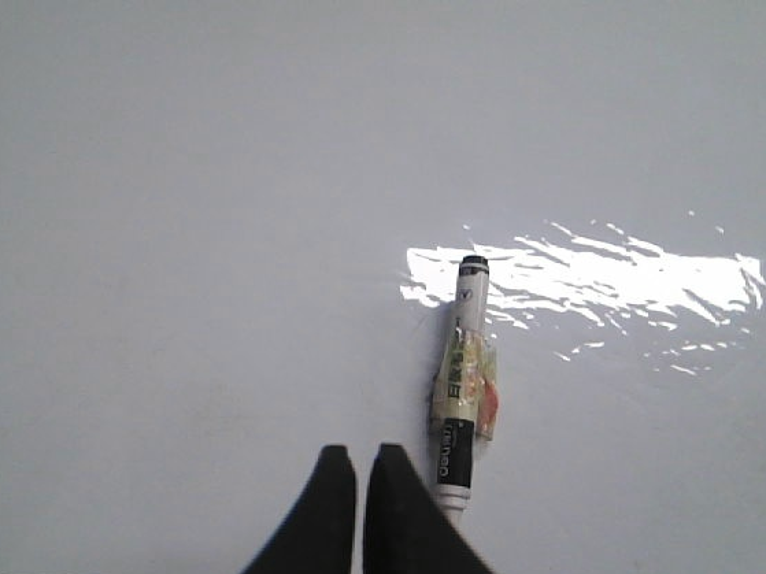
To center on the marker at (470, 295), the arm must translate right.
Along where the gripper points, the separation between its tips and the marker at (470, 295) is 0.198 meters.
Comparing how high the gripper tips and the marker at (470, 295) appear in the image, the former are lower.
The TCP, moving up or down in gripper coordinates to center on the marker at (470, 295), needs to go 0.036 meters down.
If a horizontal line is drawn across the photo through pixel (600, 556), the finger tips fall above it.
